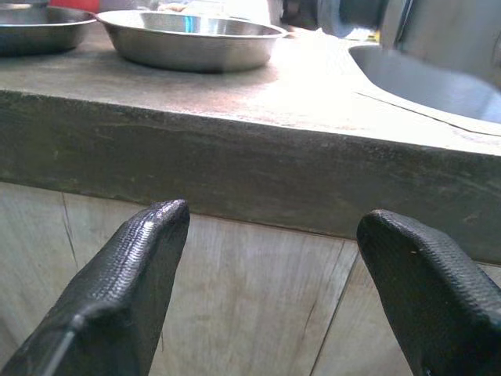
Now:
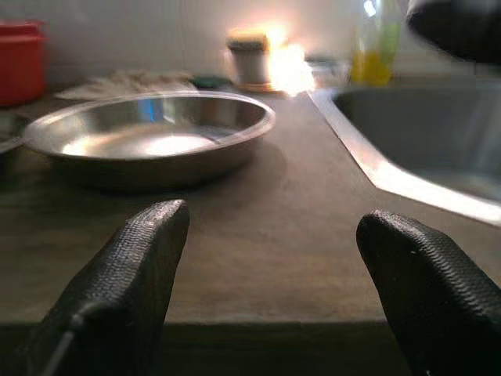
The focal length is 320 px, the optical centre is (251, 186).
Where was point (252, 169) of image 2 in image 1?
[261, 71]
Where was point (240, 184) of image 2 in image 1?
[249, 76]
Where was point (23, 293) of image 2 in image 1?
[96, 95]
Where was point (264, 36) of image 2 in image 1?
out of view
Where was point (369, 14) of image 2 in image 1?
out of view
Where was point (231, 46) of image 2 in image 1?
out of view
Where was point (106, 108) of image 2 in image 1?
[153, 15]
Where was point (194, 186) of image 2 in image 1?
[214, 72]
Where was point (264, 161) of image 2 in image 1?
[272, 69]
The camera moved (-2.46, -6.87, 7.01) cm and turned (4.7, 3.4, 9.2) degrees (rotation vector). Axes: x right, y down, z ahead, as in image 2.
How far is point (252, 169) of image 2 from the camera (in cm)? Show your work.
In image 1: (261, 71)
Lens distortion: small
With the camera's turn undone = (261, 71) rotated by (-4.7, -3.4, -9.2) degrees = (226, 101)
Shift in y = 101 - 169 = -68 px
Pixels from centre = 101 - 186 = -85 px
Depth = (focal length * move down - pixels from centre * move ahead) / shift = (320 * (-6.87) - (-85) * 7.01) / (-68) = (-2198.4 - (-595.85)) / (-68) = -1602.55 / (-68) = 23.6 cm
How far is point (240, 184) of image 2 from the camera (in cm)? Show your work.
In image 1: (249, 76)
Lens distortion: small
With the camera's turn undone = (249, 76) rotated by (-4.7, -3.4, -9.2) degrees = (215, 107)
Shift in y = 107 - 184 = -77 px
Pixels from centre = 107 - 186 = -79 px
Depth = (focal length * move down - pixels from centre * move ahead) / shift = (320 * (-6.87) - (-79) * 7.01) / (-77) = (-2198.4 - (-553.79)) / (-77) = -1644.61 / (-77) = 21.4 cm
